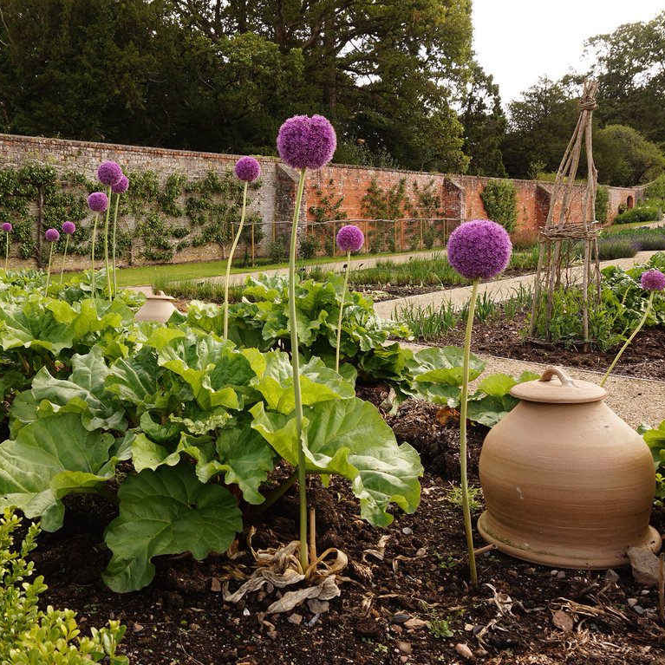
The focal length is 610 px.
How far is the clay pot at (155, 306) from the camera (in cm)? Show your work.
Endpoints: (139, 308), (176, 308)
Real size: about 23.9 cm
Size in the image = 176 - 139 = 37 px
Depth = focal length * real size / size in the image = 610 * 23.9 / 37 = 394.0 cm
